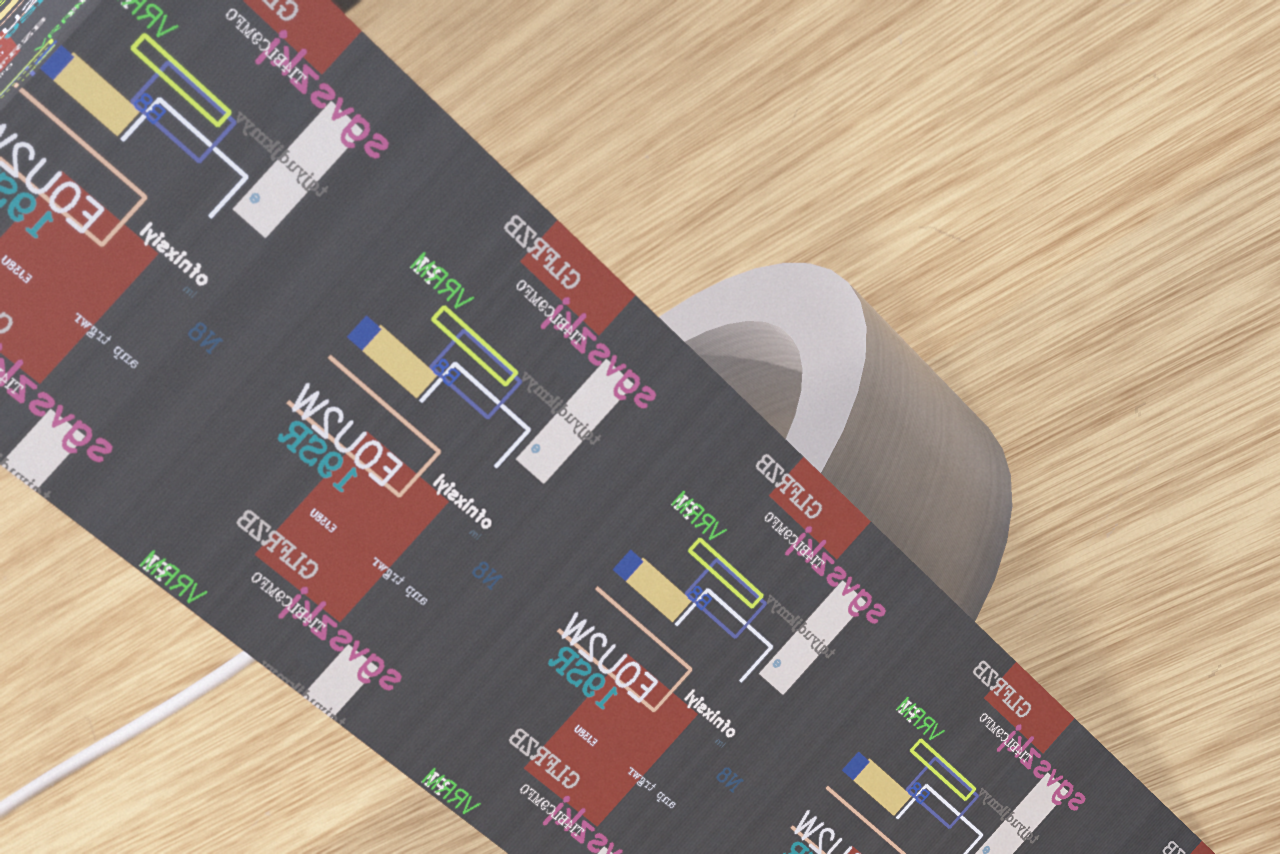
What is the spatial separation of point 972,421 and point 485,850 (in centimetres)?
14.7

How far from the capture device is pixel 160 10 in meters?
0.261

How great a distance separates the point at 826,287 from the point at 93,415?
0.213m

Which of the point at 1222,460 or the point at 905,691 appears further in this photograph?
the point at 1222,460

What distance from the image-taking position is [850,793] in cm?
32.7

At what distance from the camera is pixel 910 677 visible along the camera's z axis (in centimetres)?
32.4

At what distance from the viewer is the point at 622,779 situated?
12.30 inches

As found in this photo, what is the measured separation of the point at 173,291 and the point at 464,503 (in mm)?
48

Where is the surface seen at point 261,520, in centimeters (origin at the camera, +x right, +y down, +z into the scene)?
(-4.8, 1.2, 28.3)

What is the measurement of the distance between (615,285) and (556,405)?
0.69 inches

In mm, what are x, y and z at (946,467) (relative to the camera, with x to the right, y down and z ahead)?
(59, 8, 436)

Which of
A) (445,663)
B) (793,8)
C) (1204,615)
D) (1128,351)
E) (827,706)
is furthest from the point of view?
(793,8)

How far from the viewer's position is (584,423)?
0.295m

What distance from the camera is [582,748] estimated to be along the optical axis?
309 mm

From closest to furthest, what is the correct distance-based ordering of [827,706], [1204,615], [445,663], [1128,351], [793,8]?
[445,663], [827,706], [1204,615], [1128,351], [793,8]

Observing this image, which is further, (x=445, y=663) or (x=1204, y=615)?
(x=1204, y=615)

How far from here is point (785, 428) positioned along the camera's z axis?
1.632ft

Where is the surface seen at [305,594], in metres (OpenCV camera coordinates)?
(-0.043, 0.021, 0.288)

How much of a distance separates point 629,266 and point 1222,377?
24.9cm

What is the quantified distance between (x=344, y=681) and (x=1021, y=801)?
10.8 centimetres

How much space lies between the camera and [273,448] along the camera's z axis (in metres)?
0.281

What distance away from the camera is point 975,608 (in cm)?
43.5
